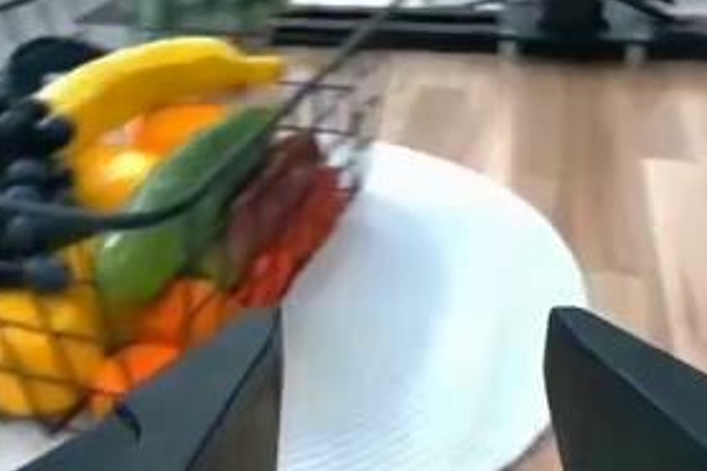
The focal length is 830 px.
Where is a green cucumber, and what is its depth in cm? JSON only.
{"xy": [141, 255], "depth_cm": 35.4}
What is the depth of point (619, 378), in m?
0.084
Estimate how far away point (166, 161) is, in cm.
38.9
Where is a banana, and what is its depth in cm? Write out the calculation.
Pixel: (171, 70)
Opposite edges: (147, 43), (168, 103)
Size in pixels = √((168 − 147)² + (103 − 43)²) = 64 px
Real size ≈ 3.8 cm
Depth = focal length × real size / size in pixels = 830 × 3.8 / 64 = 49.3 cm
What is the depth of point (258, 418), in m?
0.087
